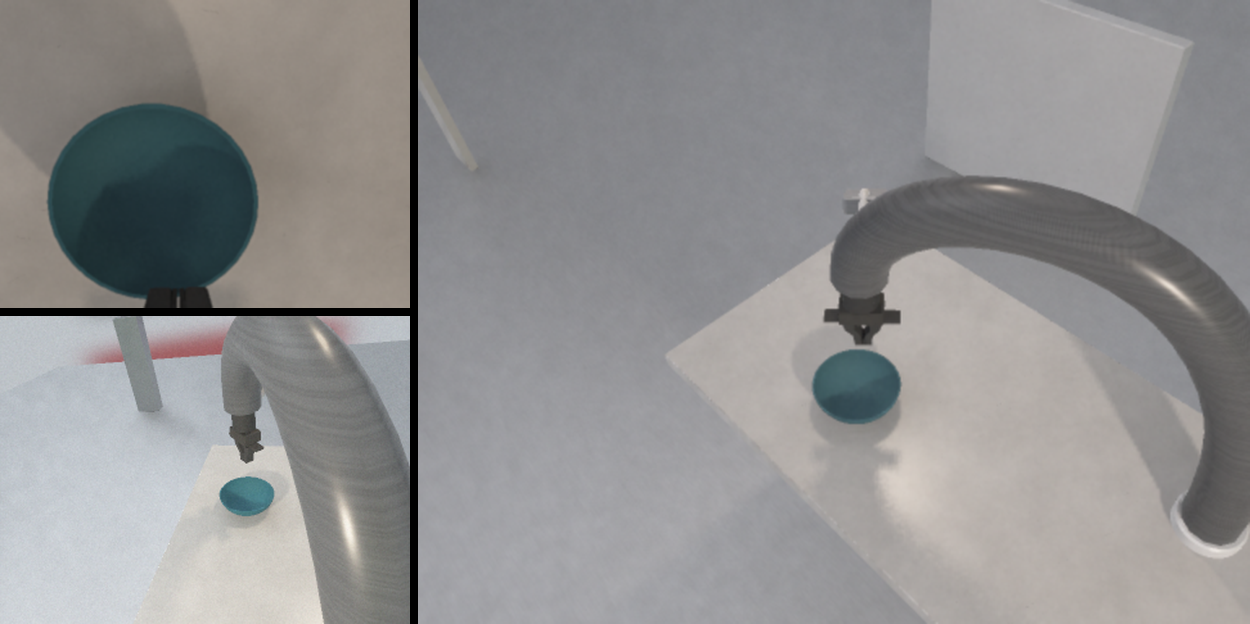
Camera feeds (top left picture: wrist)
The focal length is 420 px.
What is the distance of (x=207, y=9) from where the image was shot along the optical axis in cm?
28.2

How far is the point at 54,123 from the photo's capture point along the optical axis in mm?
293

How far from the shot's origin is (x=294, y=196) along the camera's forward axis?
0.319 metres

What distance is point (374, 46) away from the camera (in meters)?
0.296

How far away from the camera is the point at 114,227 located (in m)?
0.306

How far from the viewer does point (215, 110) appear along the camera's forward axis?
299 mm

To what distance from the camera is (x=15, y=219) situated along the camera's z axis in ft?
1.011
